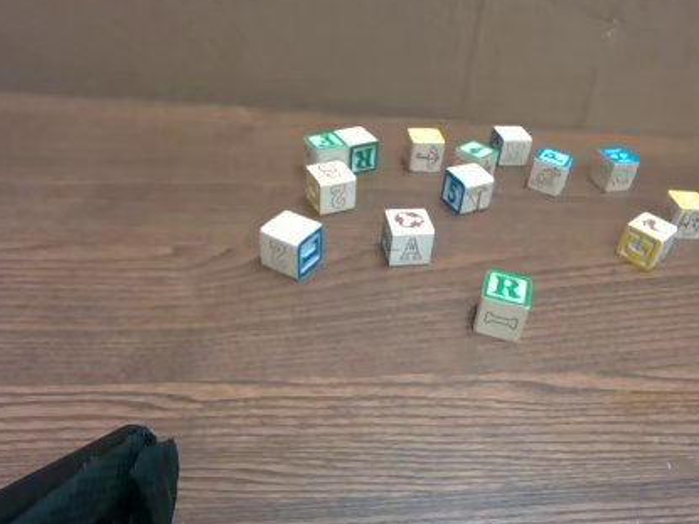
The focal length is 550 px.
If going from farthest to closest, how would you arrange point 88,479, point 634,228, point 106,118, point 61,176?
point 106,118, point 61,176, point 634,228, point 88,479

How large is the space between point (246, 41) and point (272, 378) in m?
0.40

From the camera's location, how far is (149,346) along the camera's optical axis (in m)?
0.33

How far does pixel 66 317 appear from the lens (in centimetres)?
34.2

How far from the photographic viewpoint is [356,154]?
0.48 meters

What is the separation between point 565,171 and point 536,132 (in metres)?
0.15

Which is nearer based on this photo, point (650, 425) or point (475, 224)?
point (650, 425)

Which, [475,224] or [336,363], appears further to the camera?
[475,224]

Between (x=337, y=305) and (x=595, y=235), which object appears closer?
(x=337, y=305)

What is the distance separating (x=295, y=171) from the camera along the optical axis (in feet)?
1.62

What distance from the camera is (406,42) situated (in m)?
0.57

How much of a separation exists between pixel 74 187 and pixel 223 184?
109 mm

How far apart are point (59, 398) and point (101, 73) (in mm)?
415

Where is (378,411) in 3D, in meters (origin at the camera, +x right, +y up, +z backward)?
(0.016, -0.080, -0.292)

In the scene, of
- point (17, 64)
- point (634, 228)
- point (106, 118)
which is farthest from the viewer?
point (17, 64)

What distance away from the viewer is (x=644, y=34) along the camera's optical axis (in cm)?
55.5

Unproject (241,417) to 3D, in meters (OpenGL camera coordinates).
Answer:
(-0.054, -0.079, -0.288)

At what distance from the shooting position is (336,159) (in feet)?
1.56

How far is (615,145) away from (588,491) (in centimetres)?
45.0

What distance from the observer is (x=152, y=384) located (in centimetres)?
30.3

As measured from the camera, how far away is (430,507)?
24.9cm

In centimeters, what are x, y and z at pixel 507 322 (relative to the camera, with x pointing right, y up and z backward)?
(9.8, -3.7, -32.8)

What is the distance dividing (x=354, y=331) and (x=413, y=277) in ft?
0.23
